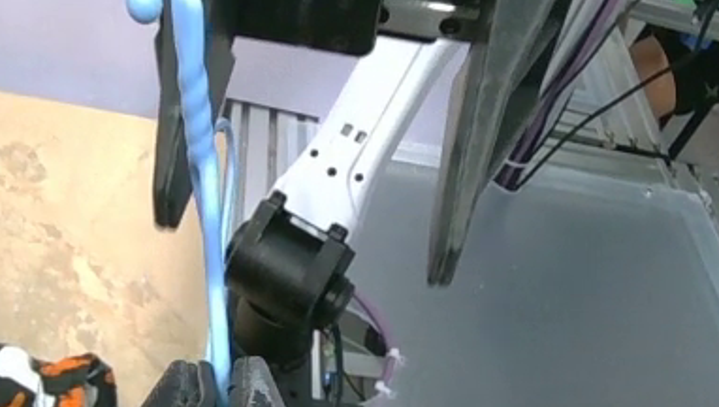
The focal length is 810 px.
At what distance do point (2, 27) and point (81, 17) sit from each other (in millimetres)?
80

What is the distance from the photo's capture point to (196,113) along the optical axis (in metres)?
0.158

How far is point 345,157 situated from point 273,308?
11.0 cm

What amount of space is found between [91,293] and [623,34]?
0.919 meters

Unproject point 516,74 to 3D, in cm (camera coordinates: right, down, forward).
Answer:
(3.1, -2.6, 16.8)

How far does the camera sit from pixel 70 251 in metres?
0.659

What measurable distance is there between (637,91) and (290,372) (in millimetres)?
705

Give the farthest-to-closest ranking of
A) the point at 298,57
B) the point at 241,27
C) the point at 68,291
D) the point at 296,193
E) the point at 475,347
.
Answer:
the point at 298,57, the point at 475,347, the point at 68,291, the point at 296,193, the point at 241,27

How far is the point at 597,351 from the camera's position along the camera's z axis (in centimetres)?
75.6

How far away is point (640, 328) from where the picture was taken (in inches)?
31.32

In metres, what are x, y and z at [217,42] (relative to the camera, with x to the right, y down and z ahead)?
(-0.033, -0.037, 0.187)

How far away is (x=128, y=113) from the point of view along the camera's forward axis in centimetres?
84.8

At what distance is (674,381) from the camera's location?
75.8 cm

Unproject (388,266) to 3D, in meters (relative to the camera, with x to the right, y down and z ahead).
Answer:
(0.024, 0.059, 0.751)

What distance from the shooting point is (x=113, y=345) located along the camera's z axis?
0.608 meters

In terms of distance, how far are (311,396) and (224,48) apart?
465mm

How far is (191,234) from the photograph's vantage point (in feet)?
2.342

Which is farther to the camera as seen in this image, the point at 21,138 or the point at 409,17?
the point at 21,138

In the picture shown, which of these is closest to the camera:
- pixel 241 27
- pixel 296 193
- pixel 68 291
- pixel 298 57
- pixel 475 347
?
pixel 241 27

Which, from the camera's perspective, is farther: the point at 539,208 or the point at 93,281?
the point at 539,208

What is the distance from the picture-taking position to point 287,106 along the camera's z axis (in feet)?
2.871

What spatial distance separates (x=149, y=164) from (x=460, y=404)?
359 mm

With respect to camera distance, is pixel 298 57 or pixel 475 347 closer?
pixel 475 347
